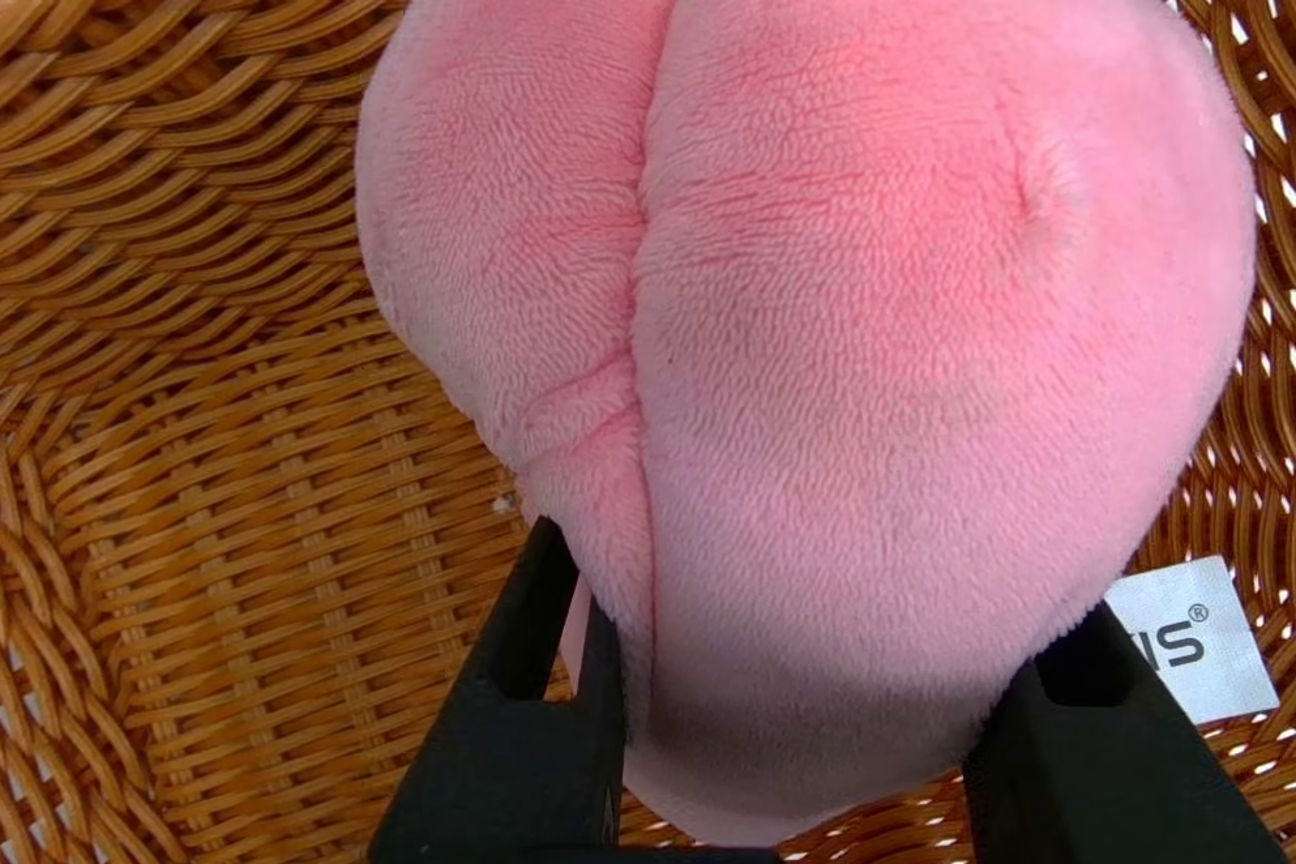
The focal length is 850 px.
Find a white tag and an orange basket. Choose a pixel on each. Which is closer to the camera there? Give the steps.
White tag: at (1173, 602), depth ~ 15.5 cm
Orange basket: at (193, 526), depth ~ 19.5 cm
Comparison: 15.5 < 19.5
Closer: white tag
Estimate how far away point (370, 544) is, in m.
0.195
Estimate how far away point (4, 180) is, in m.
0.134
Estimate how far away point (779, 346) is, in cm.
7.1
